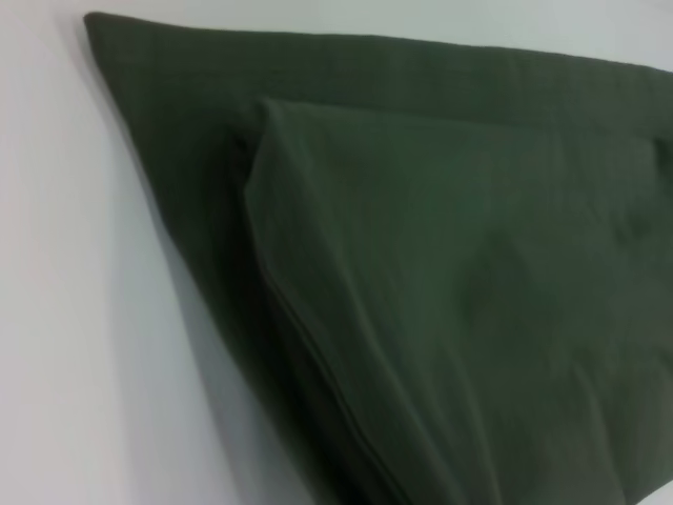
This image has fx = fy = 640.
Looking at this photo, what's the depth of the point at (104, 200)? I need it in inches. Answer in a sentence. In this image, the depth of the point at (104, 200) is roughly 8.2 in.
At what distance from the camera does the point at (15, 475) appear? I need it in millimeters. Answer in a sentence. From where the picture was taken, the point at (15, 475) is about 167 mm away.
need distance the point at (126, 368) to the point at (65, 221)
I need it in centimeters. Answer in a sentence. The point at (126, 368) and the point at (65, 221) sit about 5.0 cm from each other.
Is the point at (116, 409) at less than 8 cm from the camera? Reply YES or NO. NO
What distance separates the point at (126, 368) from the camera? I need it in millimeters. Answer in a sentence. Measured from the camera, the point at (126, 368) is 192 mm away.
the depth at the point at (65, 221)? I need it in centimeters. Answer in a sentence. Looking through the camera, the point at (65, 221) is about 19.9 cm away.
